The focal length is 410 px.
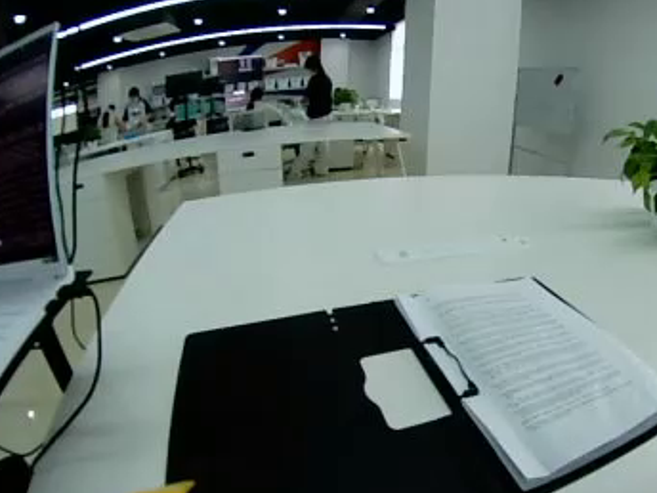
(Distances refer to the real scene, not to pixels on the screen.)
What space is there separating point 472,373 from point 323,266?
0.327 m

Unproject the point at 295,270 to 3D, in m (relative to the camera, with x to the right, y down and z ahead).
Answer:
(-0.052, 0.036, 0.628)

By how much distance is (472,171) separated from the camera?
3.015 metres

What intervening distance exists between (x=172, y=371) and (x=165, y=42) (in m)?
6.857

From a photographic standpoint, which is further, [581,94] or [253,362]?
[581,94]

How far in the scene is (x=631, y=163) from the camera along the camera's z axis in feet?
2.565

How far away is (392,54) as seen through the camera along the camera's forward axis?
251.59 inches

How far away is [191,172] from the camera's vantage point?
528.5 cm

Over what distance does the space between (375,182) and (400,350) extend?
80.1cm

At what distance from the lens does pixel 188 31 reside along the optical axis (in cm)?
570.2

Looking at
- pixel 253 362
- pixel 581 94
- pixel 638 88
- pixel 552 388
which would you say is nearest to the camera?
pixel 552 388

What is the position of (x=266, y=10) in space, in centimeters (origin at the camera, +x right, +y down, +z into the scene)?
(-125.0, -384.9, 577.7)

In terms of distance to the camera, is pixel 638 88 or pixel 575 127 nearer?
pixel 638 88

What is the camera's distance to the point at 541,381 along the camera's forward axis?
32.3 cm

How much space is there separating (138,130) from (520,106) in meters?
4.911

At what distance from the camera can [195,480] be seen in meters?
0.277

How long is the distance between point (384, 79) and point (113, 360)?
276.62 inches

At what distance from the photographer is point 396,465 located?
275mm

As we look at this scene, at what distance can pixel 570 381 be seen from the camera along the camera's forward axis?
1.031 feet

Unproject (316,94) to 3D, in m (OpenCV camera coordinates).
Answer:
(-0.211, -1.700, 4.325)

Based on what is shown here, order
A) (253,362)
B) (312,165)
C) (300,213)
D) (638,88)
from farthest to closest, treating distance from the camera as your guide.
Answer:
(312,165), (638,88), (300,213), (253,362)

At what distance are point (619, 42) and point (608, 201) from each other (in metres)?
2.351

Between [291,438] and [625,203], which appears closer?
[291,438]
